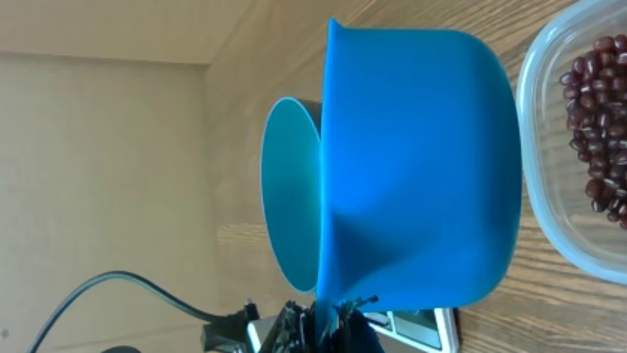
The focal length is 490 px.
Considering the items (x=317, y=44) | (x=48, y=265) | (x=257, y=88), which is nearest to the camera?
(x=317, y=44)

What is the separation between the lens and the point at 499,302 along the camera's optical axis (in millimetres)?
341

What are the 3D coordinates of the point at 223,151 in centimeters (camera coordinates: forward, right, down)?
(106.2, -19.5, -5.4)

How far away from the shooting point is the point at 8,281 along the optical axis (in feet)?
2.950

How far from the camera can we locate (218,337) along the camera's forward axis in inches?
13.35

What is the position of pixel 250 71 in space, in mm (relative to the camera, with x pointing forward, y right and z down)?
(847, -110, -185)

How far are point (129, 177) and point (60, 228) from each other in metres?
0.158

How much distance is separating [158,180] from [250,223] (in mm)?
285

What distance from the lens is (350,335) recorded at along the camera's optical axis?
0.257 ft

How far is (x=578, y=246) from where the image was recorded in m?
0.201

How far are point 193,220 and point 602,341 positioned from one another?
0.933 meters

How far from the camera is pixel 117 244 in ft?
3.294

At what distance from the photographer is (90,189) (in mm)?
979

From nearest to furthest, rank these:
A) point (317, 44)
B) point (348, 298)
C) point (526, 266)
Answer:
point (348, 298) → point (526, 266) → point (317, 44)

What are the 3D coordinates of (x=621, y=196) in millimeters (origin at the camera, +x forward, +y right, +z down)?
(207, 136, 9)

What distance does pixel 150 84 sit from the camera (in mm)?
1054

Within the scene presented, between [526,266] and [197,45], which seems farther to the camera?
[197,45]

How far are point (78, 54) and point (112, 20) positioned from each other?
0.186 metres

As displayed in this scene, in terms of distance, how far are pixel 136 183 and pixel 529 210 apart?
0.881m

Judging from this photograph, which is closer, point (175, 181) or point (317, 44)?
point (317, 44)

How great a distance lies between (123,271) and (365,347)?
1.016 meters

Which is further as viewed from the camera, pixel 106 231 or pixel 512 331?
pixel 106 231

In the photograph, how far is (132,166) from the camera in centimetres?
102.6
